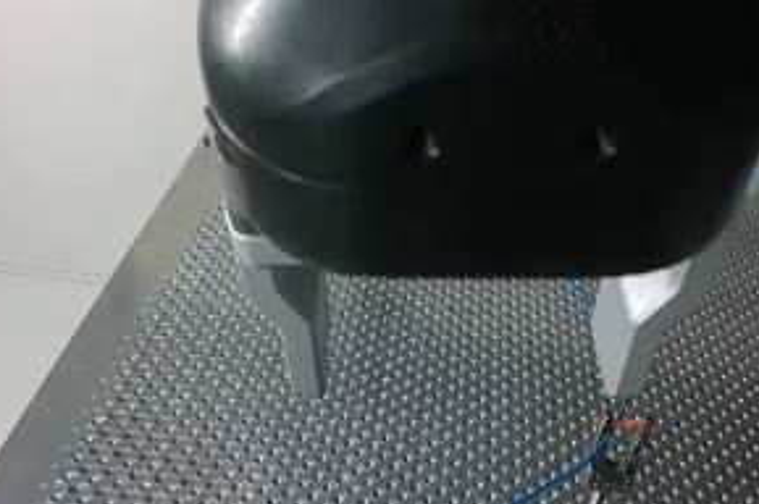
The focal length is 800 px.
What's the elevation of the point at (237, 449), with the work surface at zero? 0 millimeters
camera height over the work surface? 502 millimeters
